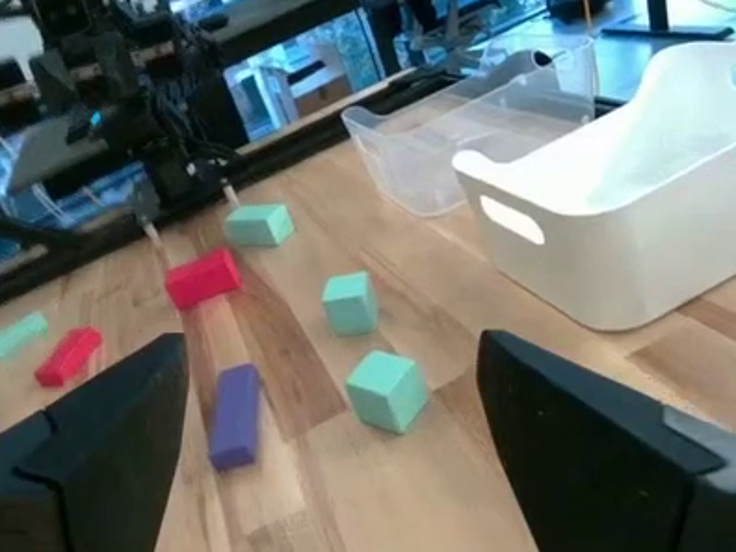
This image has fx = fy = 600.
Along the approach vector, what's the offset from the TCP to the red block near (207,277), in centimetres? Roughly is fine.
40 cm
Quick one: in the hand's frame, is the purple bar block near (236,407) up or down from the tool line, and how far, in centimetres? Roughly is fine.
down by 17 cm
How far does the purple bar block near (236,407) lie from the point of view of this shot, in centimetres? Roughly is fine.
37 cm
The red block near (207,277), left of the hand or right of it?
left
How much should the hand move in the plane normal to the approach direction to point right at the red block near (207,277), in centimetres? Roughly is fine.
left by 8 cm, then down by 15 cm
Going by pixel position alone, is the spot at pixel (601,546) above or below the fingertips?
below
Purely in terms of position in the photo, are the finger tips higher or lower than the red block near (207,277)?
lower
